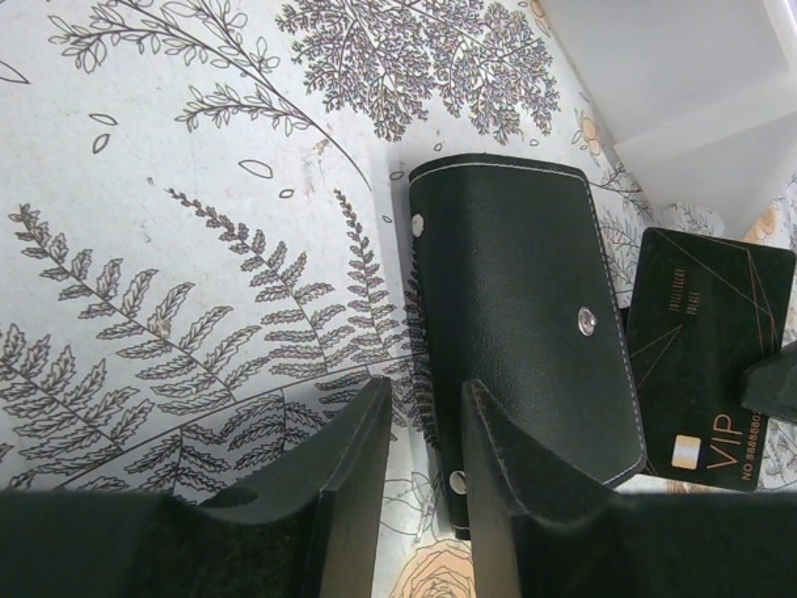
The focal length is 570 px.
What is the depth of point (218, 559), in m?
0.041
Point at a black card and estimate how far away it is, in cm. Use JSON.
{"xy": [712, 287], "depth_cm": 19.5}
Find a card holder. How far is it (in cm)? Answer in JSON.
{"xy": [523, 328], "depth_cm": 15.9}
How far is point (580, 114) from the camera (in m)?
0.236
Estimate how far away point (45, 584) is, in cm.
3.0
